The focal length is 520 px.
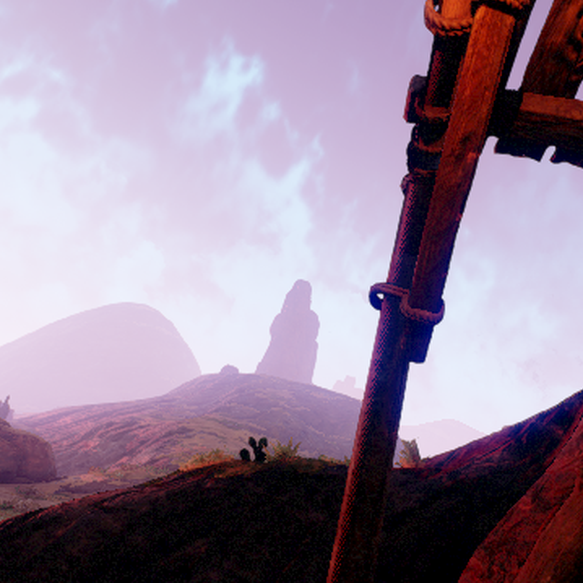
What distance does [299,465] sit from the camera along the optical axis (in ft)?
20.5

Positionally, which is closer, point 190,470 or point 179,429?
point 190,470

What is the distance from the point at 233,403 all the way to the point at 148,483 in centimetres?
6842

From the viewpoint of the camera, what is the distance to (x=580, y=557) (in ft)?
8.34

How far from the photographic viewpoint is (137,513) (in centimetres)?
563

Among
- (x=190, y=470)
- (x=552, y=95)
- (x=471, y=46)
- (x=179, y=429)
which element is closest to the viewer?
(x=471, y=46)

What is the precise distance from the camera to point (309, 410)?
77.1 meters

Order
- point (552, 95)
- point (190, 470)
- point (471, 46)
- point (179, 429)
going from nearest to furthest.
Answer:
point (471, 46), point (552, 95), point (190, 470), point (179, 429)

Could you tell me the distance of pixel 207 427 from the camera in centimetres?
5476

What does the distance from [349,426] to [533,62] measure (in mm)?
76413

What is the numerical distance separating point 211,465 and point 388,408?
4545mm

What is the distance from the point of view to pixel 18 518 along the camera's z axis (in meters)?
5.77

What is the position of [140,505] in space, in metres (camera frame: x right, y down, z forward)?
(-1.66, 2.40, 5.80)

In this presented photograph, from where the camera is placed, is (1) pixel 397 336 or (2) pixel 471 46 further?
(1) pixel 397 336

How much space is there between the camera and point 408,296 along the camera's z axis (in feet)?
10.9

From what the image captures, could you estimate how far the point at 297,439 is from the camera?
65631mm

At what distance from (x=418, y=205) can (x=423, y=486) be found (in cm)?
346

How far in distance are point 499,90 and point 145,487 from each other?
19.0 feet

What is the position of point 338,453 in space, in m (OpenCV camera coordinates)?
(6.22, 21.03, 65.67)

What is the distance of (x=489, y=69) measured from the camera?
103 inches

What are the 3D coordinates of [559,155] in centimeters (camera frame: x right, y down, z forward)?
(191, -96, 363)

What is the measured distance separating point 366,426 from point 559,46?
8.15 ft
